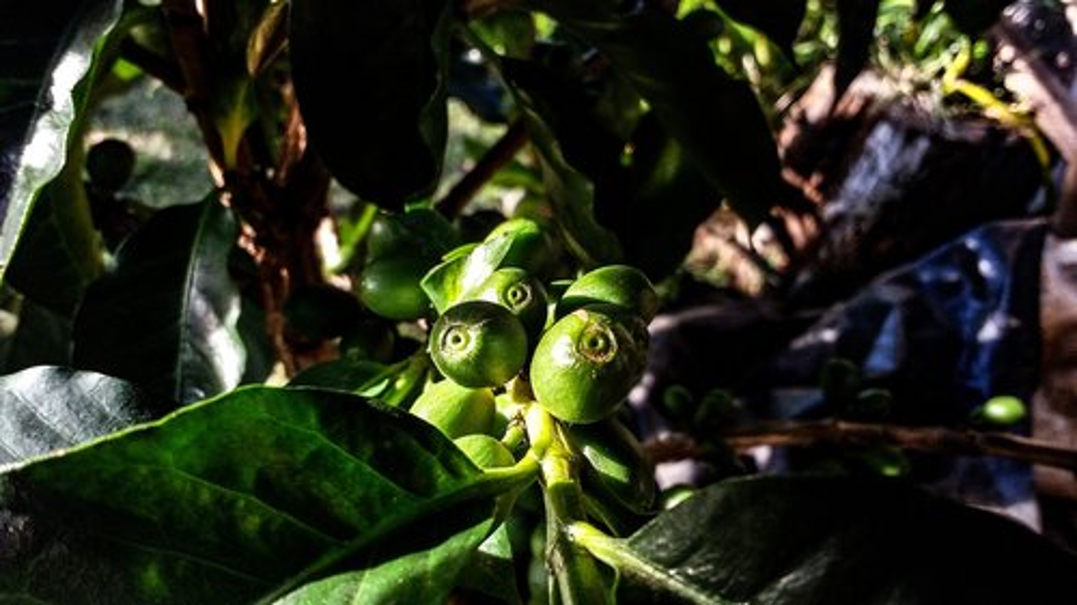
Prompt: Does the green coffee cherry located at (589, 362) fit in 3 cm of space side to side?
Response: yes

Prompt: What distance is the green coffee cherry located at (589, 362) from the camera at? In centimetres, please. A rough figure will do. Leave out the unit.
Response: 17

